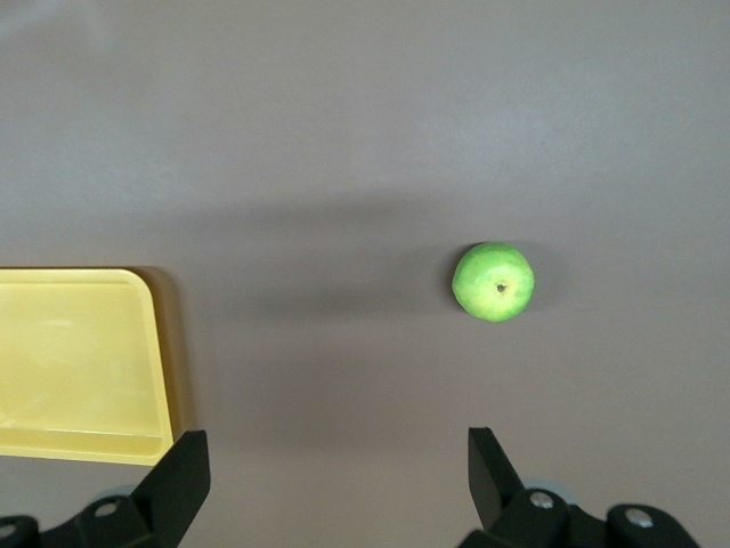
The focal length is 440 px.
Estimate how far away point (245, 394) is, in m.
0.559
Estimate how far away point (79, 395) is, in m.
0.598
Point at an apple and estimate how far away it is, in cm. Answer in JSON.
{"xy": [493, 284], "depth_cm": 41.0}
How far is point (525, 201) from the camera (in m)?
0.452
